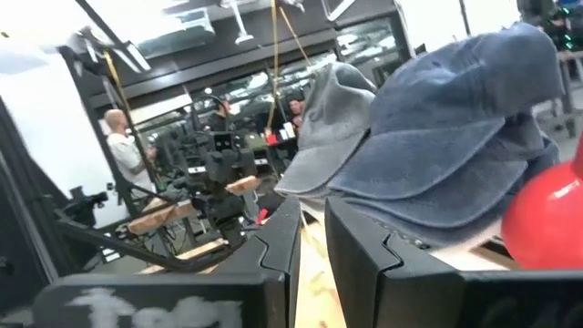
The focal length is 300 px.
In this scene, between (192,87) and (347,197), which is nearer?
(347,197)

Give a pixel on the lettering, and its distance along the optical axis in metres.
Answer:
(100,305), 0.036 metres

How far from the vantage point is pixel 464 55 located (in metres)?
0.27

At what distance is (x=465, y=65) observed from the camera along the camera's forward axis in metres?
0.26

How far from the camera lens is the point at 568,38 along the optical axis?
2.88m

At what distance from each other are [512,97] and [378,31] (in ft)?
16.06

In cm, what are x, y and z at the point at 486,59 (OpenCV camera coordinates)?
(15.6, -8.2, 23.3)

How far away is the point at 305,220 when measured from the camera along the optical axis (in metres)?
0.82

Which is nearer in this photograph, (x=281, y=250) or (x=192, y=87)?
(x=281, y=250)

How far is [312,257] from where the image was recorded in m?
0.62

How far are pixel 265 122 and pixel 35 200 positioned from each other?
3996 mm

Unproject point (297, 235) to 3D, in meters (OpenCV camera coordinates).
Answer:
(0.002, 0.019, 0.078)

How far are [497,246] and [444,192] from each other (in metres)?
0.30

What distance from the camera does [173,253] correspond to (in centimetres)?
186.3

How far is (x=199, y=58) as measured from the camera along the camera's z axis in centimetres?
423.3

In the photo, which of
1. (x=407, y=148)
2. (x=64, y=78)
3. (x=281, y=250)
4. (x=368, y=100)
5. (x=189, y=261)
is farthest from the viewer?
(x=64, y=78)

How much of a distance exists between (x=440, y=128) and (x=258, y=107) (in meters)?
4.37

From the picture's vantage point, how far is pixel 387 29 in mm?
4551
